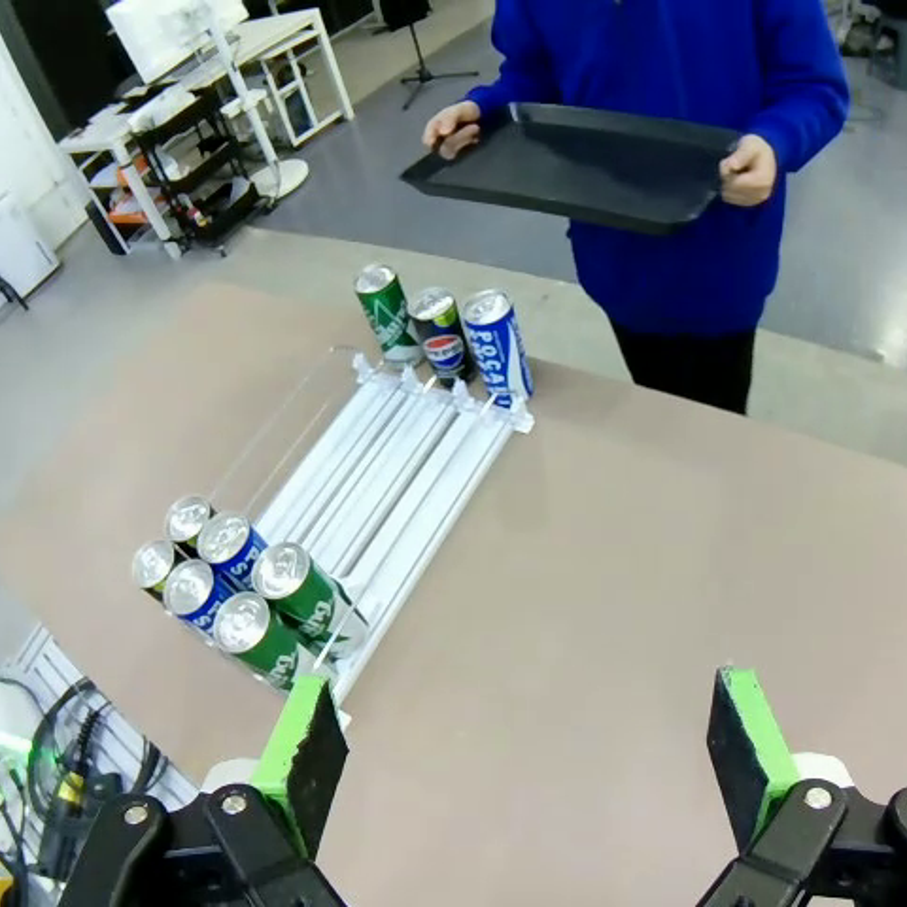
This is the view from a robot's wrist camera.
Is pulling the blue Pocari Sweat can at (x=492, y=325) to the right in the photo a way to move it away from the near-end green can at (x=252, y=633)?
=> yes
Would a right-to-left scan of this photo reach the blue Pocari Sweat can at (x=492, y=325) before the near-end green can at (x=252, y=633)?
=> yes
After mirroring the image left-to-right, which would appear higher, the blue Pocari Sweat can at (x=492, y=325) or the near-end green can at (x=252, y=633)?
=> the blue Pocari Sweat can
